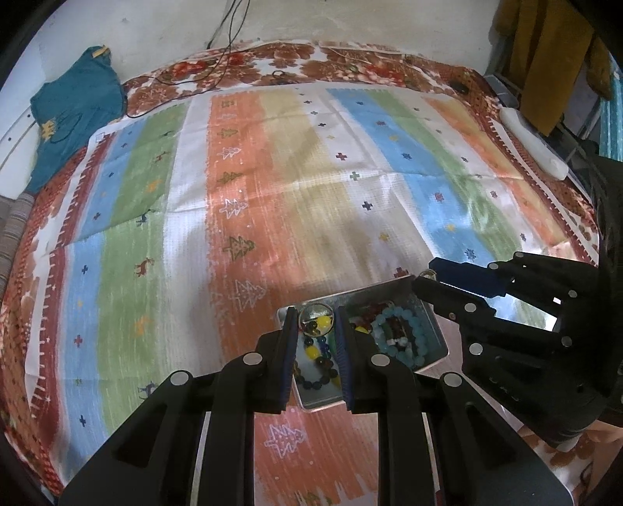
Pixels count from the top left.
How much distance separates the camera from the surface at (496, 187)?
A) 29 inches
B) 49 inches
C) 17 inches
C
How much distance separates the camera from the surface at (431, 299)?
A) 5 inches
B) 11 inches
C) 8 inches
D) 4 inches
A
How much distance separates the camera from the surface at (241, 341)?
A) 5 inches
B) 15 inches
C) 9 inches
D) 26 inches
C
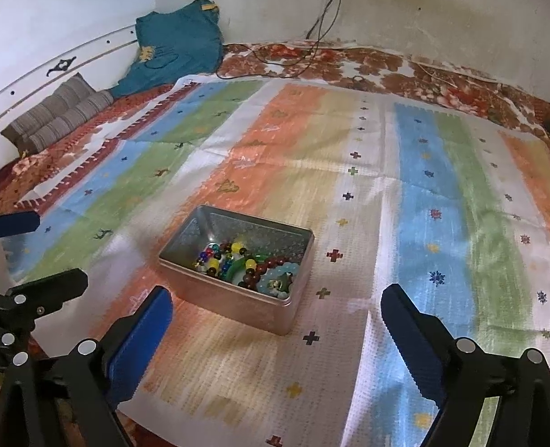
How much distance separates the camera from the surface at (417, 197)?
A) 25 inches
B) 15 inches
B
How much distance separates the camera from the surface at (475, 207)?
A) 22 inches
B) 15 inches
B
How much distance separates the camera from the surface at (168, 154)?
A) 42 inches
B) 85 inches
C) 20 inches
C
